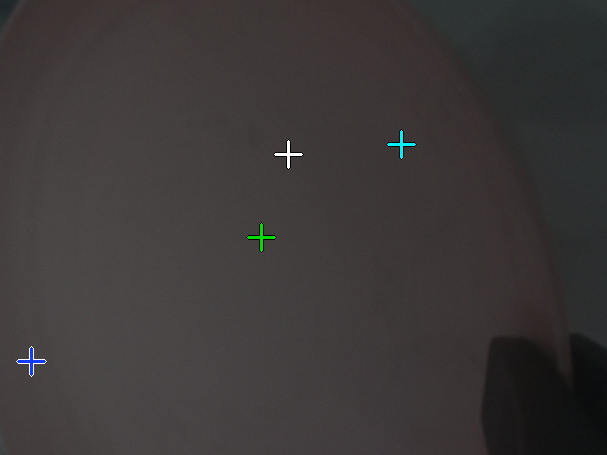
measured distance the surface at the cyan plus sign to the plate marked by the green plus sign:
4.9 cm
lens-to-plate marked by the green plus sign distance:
17.1 cm
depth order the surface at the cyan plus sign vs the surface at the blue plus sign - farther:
the surface at the blue plus sign
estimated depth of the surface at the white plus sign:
16.4 cm
